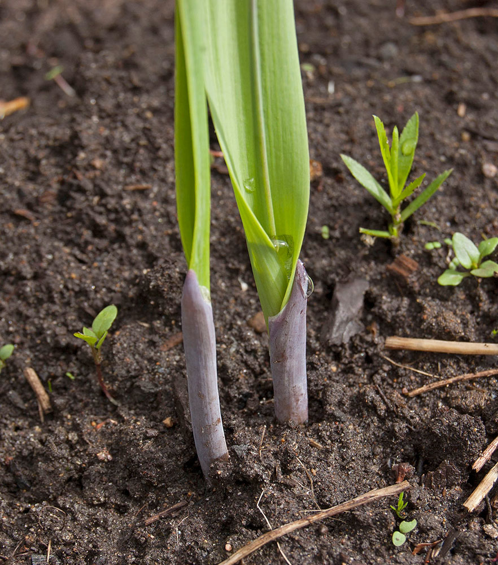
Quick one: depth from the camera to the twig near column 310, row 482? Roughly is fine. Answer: 21 centimeters.
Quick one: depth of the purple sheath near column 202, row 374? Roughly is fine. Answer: 20 centimeters.
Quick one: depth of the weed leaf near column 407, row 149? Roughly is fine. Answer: 24 centimeters.
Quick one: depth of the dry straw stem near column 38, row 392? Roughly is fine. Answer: 24 centimeters.
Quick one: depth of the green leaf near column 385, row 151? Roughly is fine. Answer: 24 centimeters.
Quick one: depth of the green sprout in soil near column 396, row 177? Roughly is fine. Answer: 24 centimeters.
